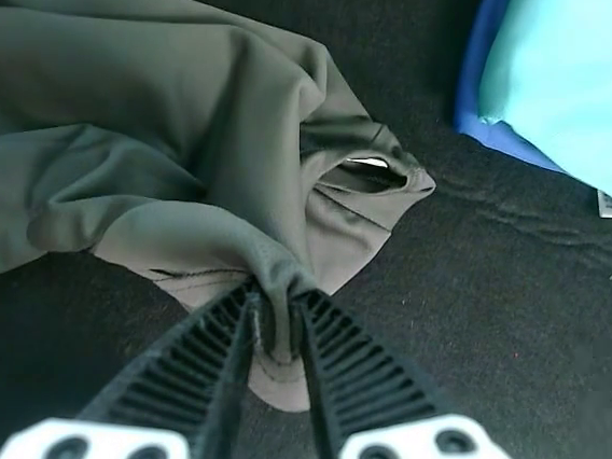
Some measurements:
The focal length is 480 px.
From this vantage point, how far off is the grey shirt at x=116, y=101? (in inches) 8.2
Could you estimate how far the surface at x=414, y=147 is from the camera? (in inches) 10.5
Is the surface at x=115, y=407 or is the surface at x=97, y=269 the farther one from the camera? surface at x=97, y=269
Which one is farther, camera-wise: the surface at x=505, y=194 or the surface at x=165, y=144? surface at x=505, y=194
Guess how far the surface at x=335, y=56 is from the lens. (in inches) 10.3
